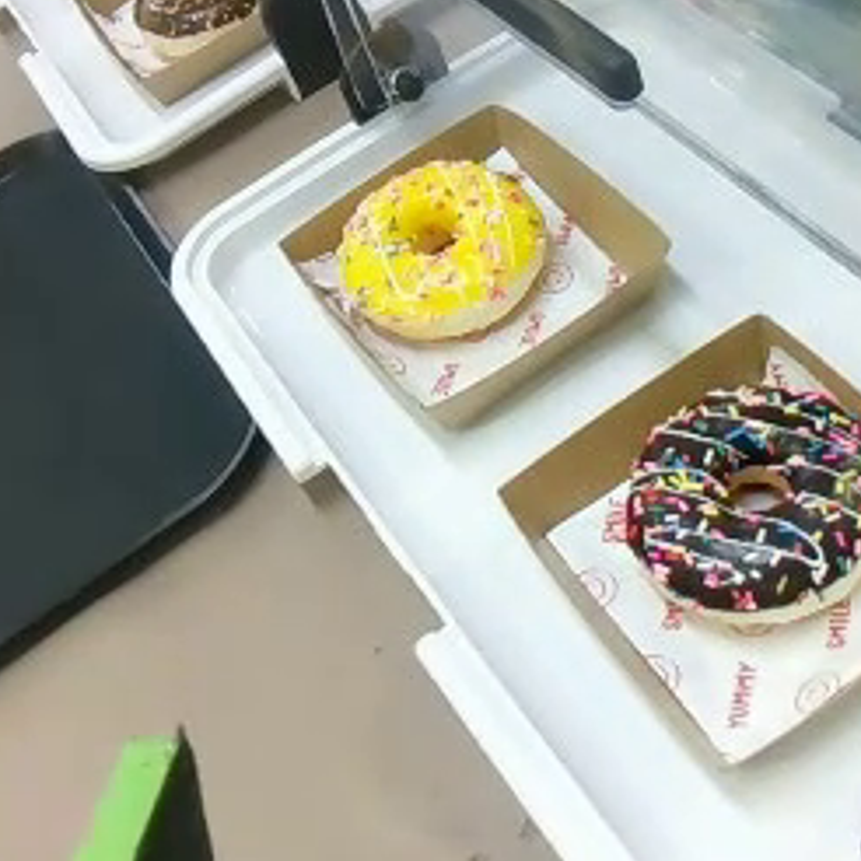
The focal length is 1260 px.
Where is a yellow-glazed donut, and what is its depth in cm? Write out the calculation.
Location: (442, 246)
Endpoints: (341, 250), (544, 250)
Span in the image = 544 − 341 = 203 px
True span ≈ 9.3 cm
Depth = focal length × true span / span in the image = 1260 × 9.3 / 203 = 57.7 cm
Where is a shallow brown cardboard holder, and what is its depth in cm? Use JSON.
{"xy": [491, 131], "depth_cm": 61.3}
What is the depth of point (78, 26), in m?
0.81
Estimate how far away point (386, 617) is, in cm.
49.0
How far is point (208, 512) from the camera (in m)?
0.54
